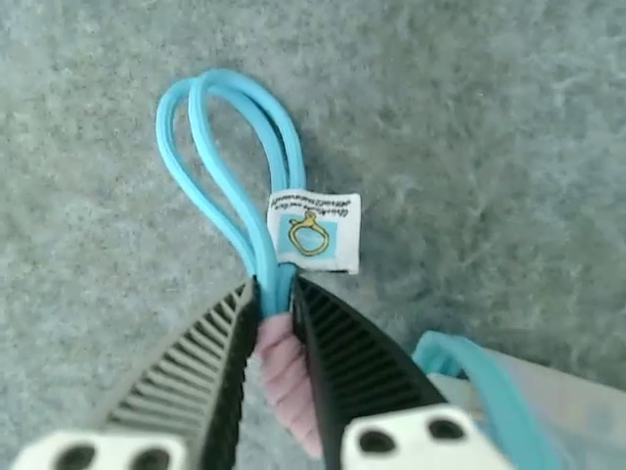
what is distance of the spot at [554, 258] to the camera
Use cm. 15.7 cm
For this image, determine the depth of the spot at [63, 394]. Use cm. 17.8 cm
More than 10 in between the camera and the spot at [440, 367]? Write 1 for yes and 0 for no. 0
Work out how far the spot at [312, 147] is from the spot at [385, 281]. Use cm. 5.6 cm
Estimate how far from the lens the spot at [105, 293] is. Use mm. 173 mm
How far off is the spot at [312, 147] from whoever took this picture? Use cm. 16.1 cm
